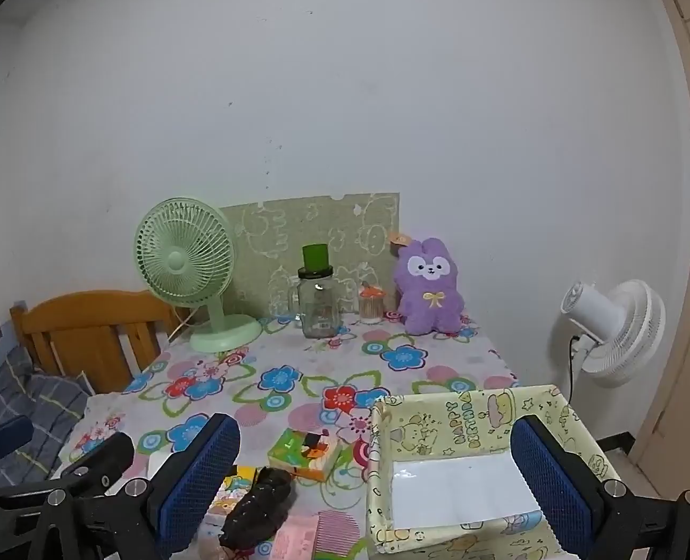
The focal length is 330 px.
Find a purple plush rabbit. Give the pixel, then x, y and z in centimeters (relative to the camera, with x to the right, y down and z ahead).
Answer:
[429,290], at (17.3, 2.1, 65.7)

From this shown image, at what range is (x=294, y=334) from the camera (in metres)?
0.708

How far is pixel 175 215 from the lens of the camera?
0.540m

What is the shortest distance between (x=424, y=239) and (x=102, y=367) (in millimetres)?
1089

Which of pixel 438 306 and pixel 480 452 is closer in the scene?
pixel 480 452

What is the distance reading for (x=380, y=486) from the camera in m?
0.199

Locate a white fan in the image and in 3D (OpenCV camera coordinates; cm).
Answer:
[616, 332], at (64.0, 10.1, 57.4)

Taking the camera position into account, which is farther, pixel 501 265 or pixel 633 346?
pixel 501 265

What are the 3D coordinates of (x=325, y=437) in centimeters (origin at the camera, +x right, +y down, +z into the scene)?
(-2.6, 18.6, 36.0)

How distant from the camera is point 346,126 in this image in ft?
2.298

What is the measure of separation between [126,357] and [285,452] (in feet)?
2.761

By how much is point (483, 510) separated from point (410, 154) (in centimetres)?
70.0

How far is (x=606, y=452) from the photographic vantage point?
3.107 feet

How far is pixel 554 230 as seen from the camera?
0.730 meters

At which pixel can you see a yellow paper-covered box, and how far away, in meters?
(462, 421), 0.295 meters

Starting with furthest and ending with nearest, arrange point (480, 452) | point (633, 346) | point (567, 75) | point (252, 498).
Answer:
point (567, 75) > point (633, 346) > point (480, 452) > point (252, 498)

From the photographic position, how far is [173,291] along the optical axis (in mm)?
578

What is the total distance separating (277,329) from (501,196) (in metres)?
0.626

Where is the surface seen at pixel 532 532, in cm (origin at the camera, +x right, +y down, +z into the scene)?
(12.9, 17.3, 14.9)

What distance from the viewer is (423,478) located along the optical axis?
0.956 feet
